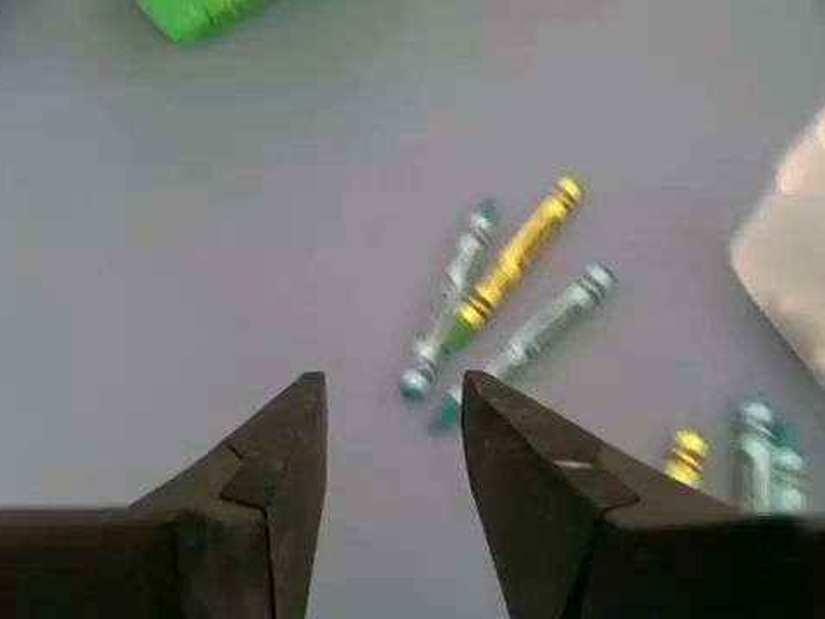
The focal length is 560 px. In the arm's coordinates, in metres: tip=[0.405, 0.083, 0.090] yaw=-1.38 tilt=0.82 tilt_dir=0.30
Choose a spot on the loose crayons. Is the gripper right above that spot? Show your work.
Loose crayons: at (502, 270)
Going straight down, the gripper lands at: (409, 481)
Gap right in the picture ≈ 0.040 m
Gap up in the picture ≈ 0.077 m
Picture right, in the arm's axes = (cos(yaw), sin(yaw)) = (cos(-1.38), sin(-1.38)) = (0.190, -0.982)
Picture up, in the arm's axes = (-sin(yaw), cos(yaw)) = (0.982, 0.190)
Move = gap right · picture right + gap up · picture up = 0.040 · (0.190, -0.982) + 0.077 · (0.982, 0.190) = (0.083, -0.025) m
Goal = tip + move = (0.405, 0.083) + (0.083, -0.025) = (0.488, 0.058) m
Distance to move = √(0.083² + (-0.025)²) = 0.087 m
Lined up (within 0.02 m)? 0.087 ≥ 0.02, so no
